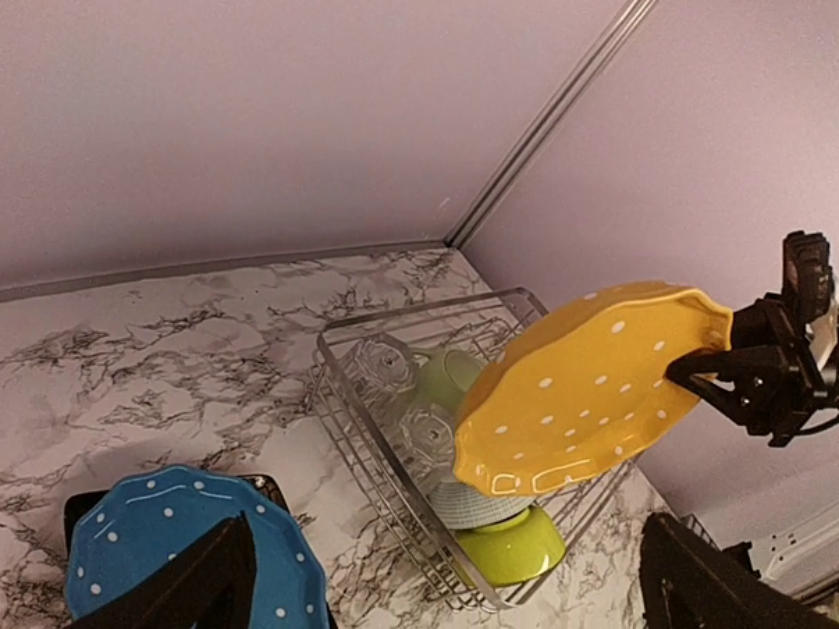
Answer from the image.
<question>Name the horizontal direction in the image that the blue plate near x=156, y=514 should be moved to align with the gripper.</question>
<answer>right</answer>
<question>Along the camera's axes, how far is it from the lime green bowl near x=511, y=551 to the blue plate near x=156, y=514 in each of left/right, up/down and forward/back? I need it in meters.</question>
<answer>left by 0.276, up by 0.055, back by 0.079</answer>
